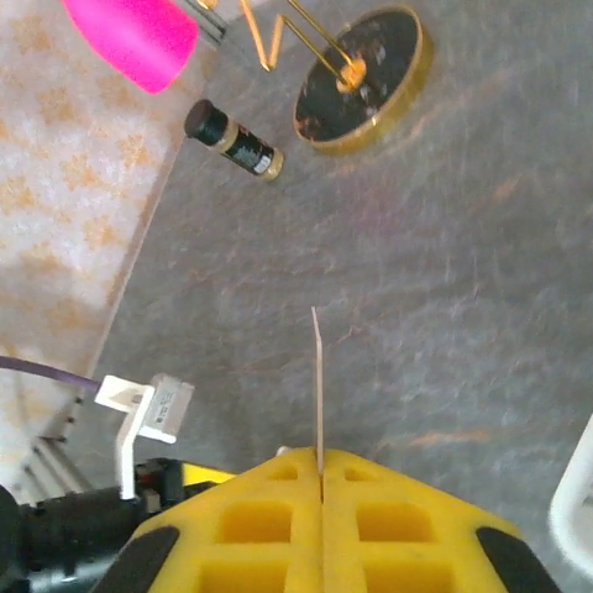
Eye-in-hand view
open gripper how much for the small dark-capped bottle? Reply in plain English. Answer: Just about 1.4 in.
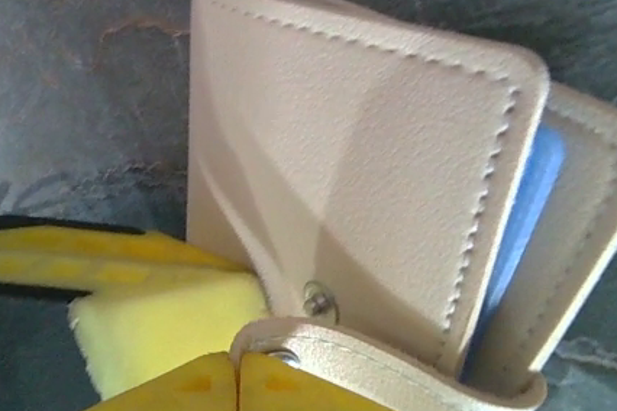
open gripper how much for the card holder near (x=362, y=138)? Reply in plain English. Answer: Just about 3.0 in.
